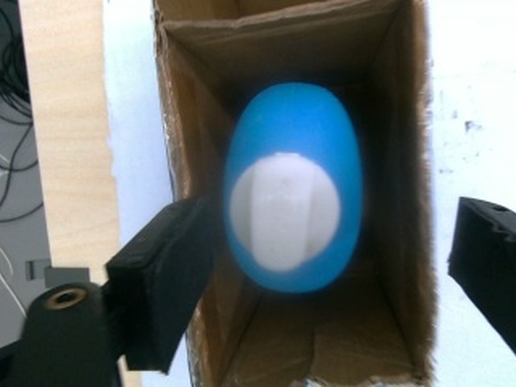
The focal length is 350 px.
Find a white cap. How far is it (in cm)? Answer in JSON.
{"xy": [286, 213], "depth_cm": 9.5}
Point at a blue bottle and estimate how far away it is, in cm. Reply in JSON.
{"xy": [294, 145], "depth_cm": 11.9}
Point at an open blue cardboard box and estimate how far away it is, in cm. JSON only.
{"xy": [407, 121], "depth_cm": 14.1}
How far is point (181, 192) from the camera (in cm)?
13.7
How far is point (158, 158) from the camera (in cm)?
30.6
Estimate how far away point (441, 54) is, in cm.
28.2
